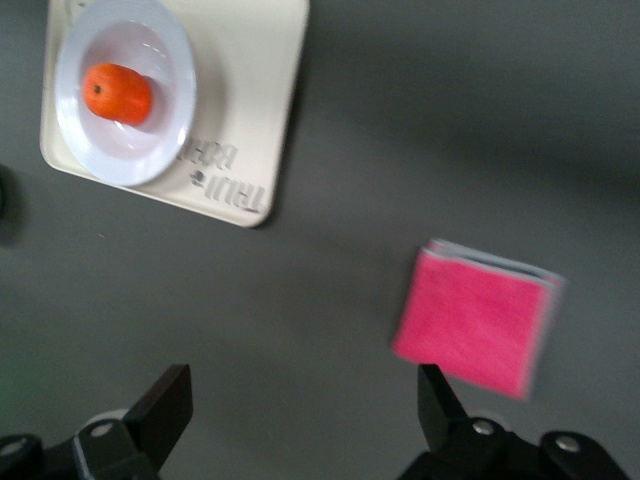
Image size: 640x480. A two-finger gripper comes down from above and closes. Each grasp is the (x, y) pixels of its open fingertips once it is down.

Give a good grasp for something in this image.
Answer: [[114, 129], [128, 59]]

